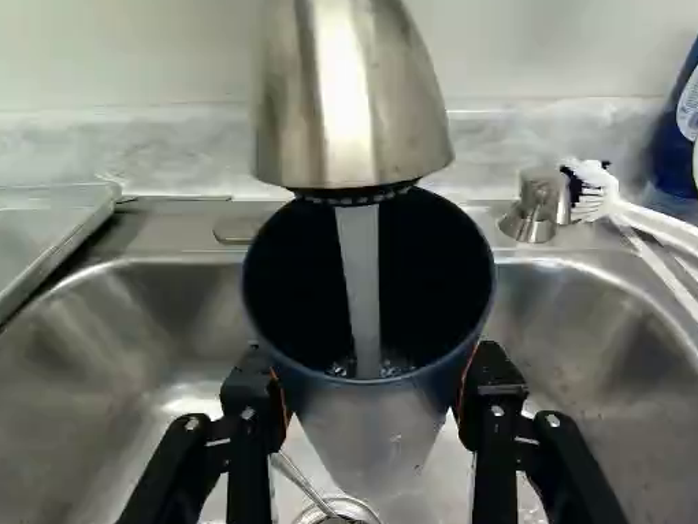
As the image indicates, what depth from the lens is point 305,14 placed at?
0.255 feet

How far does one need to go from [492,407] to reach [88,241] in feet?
1.324

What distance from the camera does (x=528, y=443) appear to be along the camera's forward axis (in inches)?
4.31

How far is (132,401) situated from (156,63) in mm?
361

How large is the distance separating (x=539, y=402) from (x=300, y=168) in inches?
15.08

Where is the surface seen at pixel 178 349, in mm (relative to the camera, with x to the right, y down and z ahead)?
(-196, 101, 386)

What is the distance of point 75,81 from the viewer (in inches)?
14.62

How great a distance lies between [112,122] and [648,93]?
588 millimetres

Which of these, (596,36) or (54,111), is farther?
(54,111)

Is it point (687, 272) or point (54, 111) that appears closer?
point (687, 272)

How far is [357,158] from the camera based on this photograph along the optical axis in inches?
2.82

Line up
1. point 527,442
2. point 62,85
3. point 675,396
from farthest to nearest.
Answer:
point 62,85 → point 675,396 → point 527,442

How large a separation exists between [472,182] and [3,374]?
18.48 inches

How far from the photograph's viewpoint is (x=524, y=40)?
316mm

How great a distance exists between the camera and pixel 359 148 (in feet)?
0.235

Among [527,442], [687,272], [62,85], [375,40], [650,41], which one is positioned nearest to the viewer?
[375,40]

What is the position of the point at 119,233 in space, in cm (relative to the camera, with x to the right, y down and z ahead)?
(-24.3, -3.1, 36.2)

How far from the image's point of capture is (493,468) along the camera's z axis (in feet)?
0.320

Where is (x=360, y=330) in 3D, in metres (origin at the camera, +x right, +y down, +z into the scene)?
(0.004, 0.025, 0.117)

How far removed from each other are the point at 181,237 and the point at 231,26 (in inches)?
8.42

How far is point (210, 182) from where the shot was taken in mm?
410

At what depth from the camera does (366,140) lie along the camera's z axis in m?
0.072

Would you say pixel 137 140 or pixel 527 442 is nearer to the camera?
pixel 527 442
